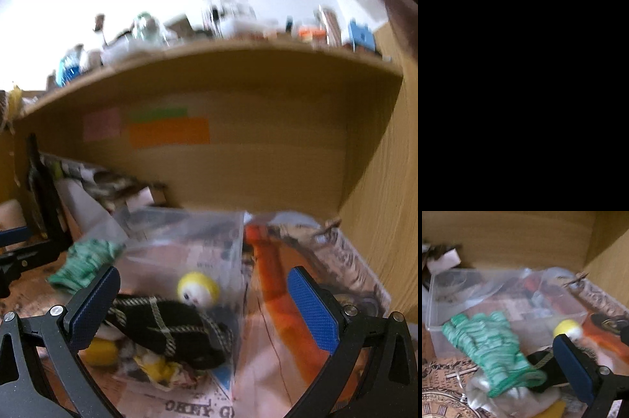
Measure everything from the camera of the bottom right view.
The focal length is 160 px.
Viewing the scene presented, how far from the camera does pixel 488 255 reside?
16.15 inches

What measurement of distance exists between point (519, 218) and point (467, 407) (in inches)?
16.69

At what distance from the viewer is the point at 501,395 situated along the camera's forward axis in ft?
0.444

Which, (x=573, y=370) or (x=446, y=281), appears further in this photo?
(x=446, y=281)

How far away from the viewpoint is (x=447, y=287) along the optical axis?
31.4cm

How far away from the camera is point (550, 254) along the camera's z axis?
0.483 meters

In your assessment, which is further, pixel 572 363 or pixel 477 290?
pixel 477 290

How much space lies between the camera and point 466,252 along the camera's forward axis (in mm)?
380

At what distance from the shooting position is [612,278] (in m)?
0.450

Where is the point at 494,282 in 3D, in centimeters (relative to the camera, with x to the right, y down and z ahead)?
(-6.8, -7.1, 35.8)

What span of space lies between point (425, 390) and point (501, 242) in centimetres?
38.0

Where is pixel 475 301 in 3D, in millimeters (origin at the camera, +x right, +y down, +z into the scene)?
(-111, -29, 350)

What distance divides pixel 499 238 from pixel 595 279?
13.41 inches

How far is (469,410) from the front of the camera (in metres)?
0.171

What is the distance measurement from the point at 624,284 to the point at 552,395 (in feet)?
1.270

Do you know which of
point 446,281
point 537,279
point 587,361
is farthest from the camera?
point 537,279

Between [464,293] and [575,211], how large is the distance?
40.8 centimetres

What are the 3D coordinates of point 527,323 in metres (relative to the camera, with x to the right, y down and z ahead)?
(0.003, 0.012, 0.231)

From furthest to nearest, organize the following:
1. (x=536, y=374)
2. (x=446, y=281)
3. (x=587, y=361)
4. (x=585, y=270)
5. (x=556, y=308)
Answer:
(x=585, y=270) > (x=556, y=308) > (x=446, y=281) > (x=536, y=374) > (x=587, y=361)

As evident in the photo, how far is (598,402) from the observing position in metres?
0.059

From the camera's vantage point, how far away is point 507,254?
0.430 metres

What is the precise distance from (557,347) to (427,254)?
1.047 feet
